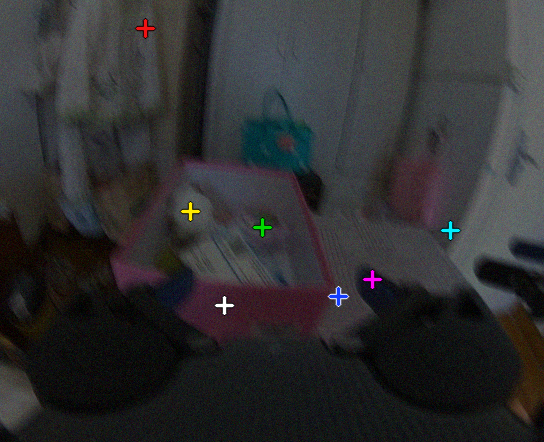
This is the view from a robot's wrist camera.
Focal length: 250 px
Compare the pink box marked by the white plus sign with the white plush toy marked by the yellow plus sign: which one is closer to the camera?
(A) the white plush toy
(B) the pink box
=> (B) the pink box
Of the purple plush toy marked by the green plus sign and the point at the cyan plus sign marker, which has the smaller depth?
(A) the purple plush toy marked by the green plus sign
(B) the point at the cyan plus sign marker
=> (A) the purple plush toy marked by the green plus sign
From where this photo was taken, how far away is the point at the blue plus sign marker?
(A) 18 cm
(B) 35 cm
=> (B) 35 cm
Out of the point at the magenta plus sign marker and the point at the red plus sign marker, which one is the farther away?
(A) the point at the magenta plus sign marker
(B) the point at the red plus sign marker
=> (B) the point at the red plus sign marker
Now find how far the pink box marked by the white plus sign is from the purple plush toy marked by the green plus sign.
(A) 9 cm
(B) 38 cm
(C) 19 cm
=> (C) 19 cm
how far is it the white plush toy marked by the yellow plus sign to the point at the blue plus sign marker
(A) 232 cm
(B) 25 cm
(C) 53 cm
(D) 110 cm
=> (B) 25 cm
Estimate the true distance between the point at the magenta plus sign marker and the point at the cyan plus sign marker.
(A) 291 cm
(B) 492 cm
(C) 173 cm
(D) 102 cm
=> (D) 102 cm
